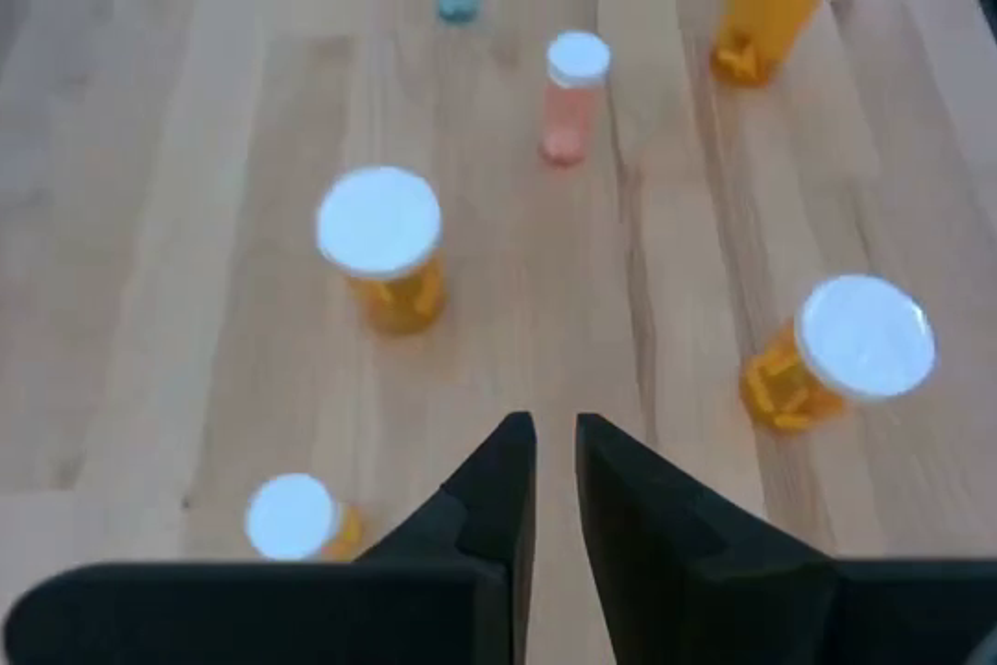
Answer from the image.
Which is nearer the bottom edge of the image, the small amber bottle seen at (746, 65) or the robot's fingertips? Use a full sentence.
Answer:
The robot's fingertips are closer to the bottom edge than the small amber bottle seen at (746, 65).
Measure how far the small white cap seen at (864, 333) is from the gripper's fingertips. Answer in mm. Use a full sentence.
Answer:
Measured at the fingertips, my distance to the small white cap seen at (864, 333) is 147 mm.
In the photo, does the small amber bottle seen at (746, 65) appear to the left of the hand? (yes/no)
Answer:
No.
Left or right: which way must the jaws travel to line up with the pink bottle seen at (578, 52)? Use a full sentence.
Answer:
Aligning the TCP with the pink bottle seen at (578, 52) requires a shift to the right.
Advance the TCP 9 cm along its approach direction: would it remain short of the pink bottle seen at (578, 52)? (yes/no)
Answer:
Yes.
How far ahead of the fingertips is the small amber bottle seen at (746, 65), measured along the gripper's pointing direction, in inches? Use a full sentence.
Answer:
In the pointing direction, the distance still to close between the jaws and the small amber bottle seen at (746, 65) is 10.0 in.
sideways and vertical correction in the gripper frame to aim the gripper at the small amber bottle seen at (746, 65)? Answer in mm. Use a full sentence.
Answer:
In the gripper frame, pointing the fingers straight at the small amber bottle seen at (746, 65) calls for a shift of 120 mm to the right and 84 mm up.
